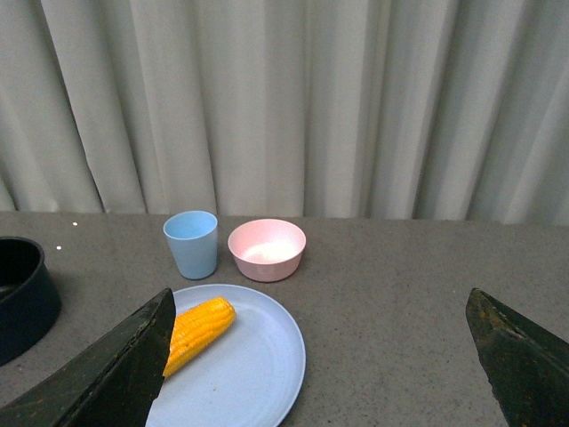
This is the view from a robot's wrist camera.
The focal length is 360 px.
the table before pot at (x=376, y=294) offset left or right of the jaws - 0.122 m to the right
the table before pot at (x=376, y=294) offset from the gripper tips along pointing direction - 0.308 m
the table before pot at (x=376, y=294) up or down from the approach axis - down
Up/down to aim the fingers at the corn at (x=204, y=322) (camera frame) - down
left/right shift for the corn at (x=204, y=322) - 0.100 m to the left
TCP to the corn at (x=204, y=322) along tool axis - 0.213 m
